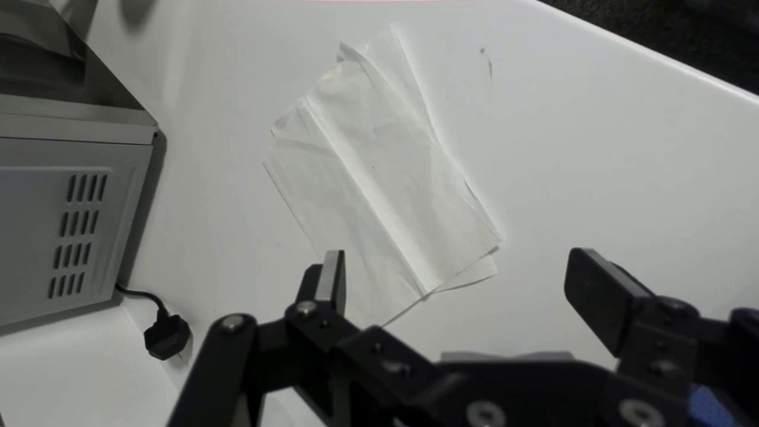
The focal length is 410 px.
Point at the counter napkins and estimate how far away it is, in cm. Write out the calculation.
Location: (385, 165)
Edges: (320, 77), (428, 295)
Apparent size = sqrt((428 - 320)^2 + (295 - 77)^2) = 243 px
Real size: about 20.2 cm
Distance = focal length * real size / apparent size = 410 * 20.2 / 243 = 34.1 cm
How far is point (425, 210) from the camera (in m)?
0.299
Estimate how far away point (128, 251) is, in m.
0.578
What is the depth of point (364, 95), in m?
0.324
